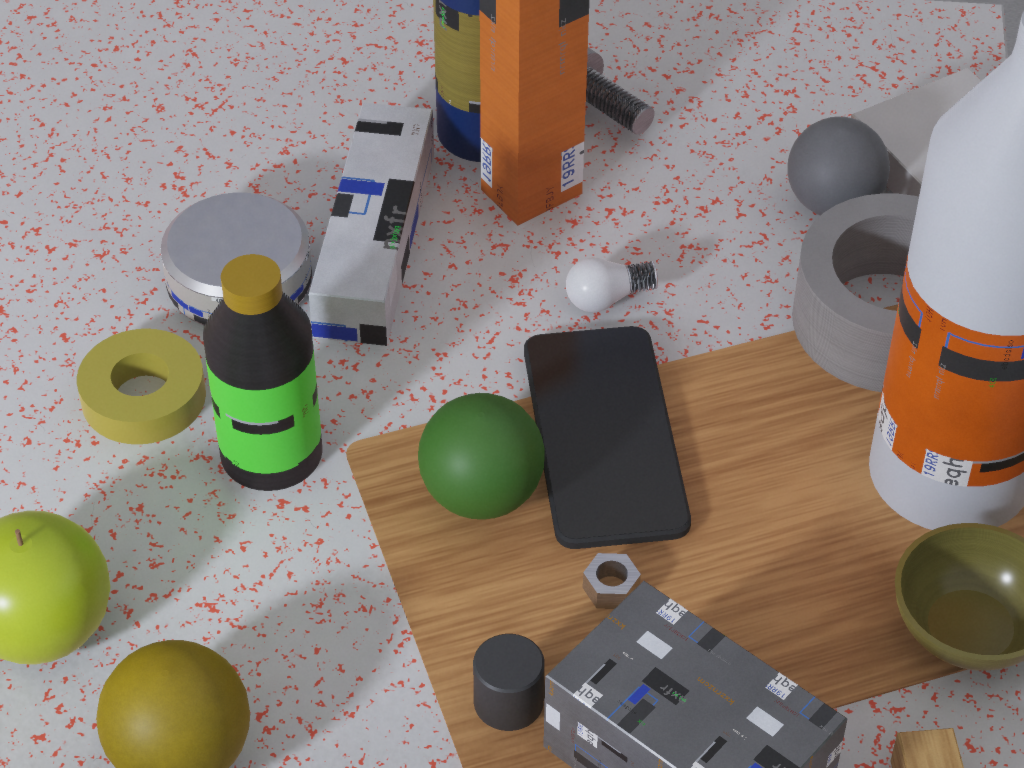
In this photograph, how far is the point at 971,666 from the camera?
3.663 feet

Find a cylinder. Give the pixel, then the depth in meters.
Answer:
[508,682], 1.094 meters

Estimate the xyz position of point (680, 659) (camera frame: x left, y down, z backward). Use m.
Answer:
(-0.080, 0.130, -1.071)

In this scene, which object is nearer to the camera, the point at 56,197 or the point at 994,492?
the point at 994,492

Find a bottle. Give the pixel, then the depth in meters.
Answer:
(262,378), 1.152 meters

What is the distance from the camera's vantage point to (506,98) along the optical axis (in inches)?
50.84

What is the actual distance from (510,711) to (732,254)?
35.9 centimetres

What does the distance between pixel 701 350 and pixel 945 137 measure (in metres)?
0.276

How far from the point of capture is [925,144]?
1.362m

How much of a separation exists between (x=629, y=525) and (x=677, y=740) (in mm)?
177

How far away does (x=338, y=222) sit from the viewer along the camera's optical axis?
1303 millimetres

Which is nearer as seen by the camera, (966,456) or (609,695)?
(609,695)

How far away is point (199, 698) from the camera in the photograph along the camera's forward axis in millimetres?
1052

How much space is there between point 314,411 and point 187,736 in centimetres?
21.8

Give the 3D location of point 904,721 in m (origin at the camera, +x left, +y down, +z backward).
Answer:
(-0.195, 0.168, -1.124)

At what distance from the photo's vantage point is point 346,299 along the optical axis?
1265 mm

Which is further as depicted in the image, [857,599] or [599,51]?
[599,51]

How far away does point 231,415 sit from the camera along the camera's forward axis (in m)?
1.179

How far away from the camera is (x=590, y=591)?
3.825 ft
